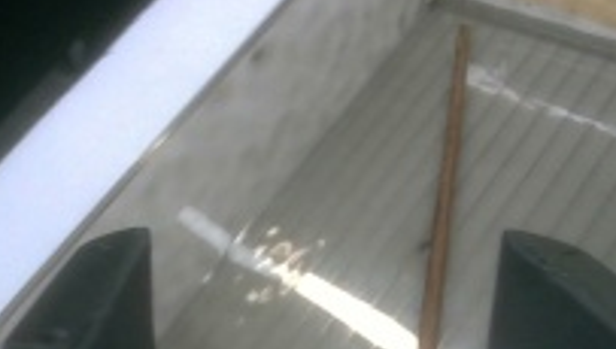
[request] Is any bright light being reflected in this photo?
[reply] Yes, there is a bright glare.
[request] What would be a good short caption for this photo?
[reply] A thin brown stick lies on a ridged grey surface between two dark gripper fingers.
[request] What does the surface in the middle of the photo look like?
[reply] It is a shiny grey surface with parallel ridges or grooves.
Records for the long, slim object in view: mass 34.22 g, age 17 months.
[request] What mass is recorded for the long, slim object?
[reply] Its recorded mass is 34.22 g.
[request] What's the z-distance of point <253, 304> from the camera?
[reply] 268 mm
